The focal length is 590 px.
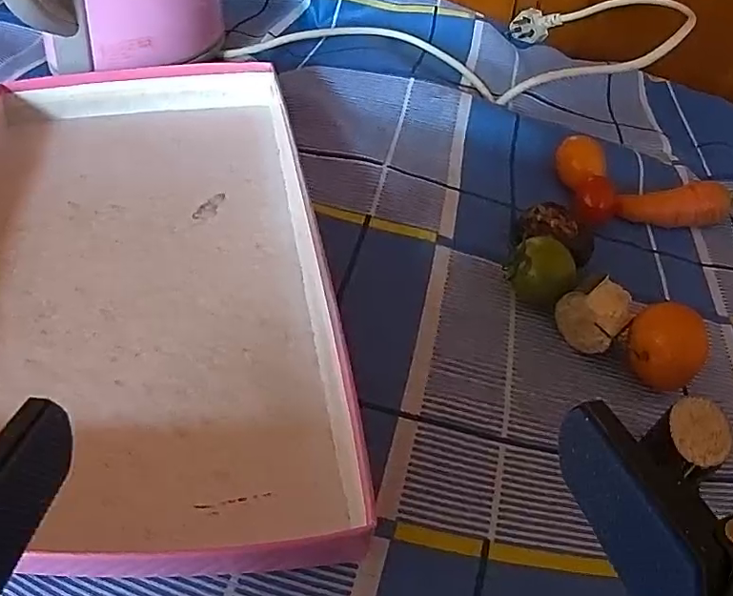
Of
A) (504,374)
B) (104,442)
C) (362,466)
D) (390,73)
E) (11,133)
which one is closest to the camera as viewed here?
(362,466)

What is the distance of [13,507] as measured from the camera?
8.0 cm

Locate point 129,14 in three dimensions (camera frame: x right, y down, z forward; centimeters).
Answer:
(-15.3, -18.2, 32.5)

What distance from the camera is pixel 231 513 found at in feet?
0.59

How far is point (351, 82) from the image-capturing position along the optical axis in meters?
0.39

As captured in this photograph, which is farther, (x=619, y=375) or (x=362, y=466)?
(x=619, y=375)

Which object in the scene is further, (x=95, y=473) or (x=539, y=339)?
(x=539, y=339)

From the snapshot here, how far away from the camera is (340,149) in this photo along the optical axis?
33.5 centimetres

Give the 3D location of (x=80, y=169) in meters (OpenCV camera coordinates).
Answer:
(-0.160, -0.070, 0.294)

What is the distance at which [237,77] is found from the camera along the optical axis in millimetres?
339

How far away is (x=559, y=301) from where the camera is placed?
25.8 cm

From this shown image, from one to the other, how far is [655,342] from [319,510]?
6.16 inches

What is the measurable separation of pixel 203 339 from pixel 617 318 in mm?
178

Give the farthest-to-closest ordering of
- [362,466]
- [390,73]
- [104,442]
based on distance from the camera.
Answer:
1. [390,73]
2. [104,442]
3. [362,466]

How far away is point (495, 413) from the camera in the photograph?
0.745 ft

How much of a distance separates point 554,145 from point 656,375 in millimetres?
196

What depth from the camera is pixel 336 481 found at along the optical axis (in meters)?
0.20

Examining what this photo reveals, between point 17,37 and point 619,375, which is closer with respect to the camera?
point 619,375

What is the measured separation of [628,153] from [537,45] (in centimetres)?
17.0

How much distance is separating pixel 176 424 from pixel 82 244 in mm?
111

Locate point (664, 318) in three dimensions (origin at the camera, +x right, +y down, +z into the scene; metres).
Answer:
(0.133, 0.012, 0.237)

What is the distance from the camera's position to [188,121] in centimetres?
33.5

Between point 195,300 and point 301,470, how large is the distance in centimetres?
9.0
